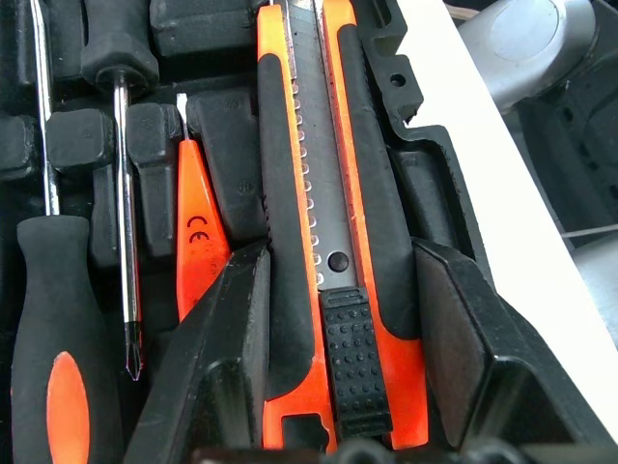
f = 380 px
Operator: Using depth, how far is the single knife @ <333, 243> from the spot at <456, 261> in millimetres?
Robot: 33
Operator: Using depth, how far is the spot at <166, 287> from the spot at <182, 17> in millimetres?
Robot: 91
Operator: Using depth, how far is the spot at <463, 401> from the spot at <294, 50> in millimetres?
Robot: 111
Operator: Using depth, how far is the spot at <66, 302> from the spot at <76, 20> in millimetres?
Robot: 100
